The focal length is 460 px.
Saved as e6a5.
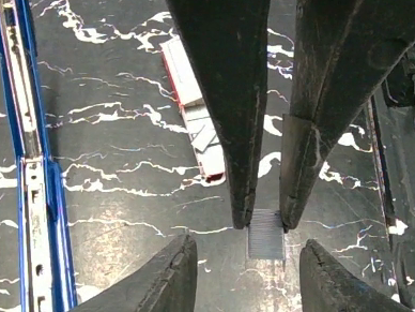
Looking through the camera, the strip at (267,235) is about 16 cm away.
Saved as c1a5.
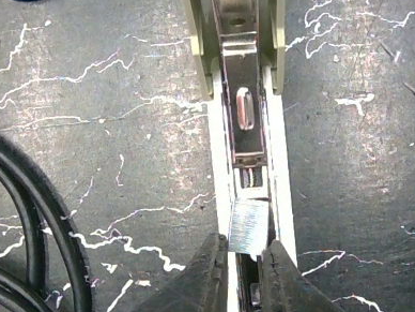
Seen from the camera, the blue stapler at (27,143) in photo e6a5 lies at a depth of 34 cm.
